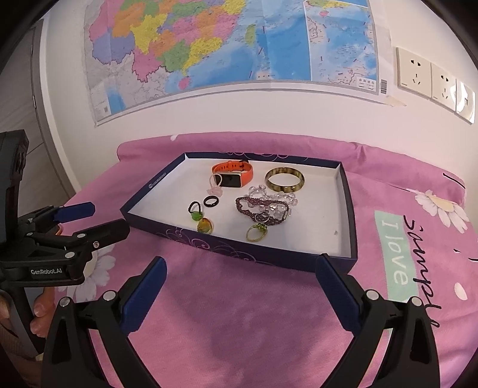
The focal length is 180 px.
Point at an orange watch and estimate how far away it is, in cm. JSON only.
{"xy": [236, 173], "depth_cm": 26.9}
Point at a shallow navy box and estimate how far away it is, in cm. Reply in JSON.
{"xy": [321, 224], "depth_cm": 20.6}
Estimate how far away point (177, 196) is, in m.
0.281
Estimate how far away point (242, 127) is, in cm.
37.2
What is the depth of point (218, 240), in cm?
17.4
